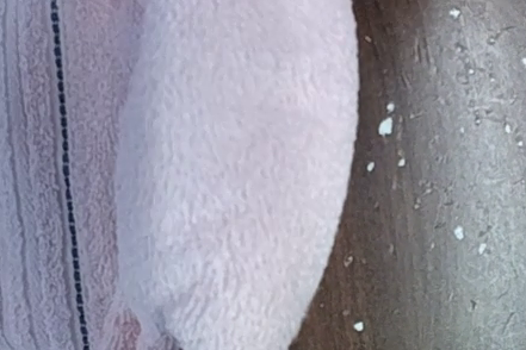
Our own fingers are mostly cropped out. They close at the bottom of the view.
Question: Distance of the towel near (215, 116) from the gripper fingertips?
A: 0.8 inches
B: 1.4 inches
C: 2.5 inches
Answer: C

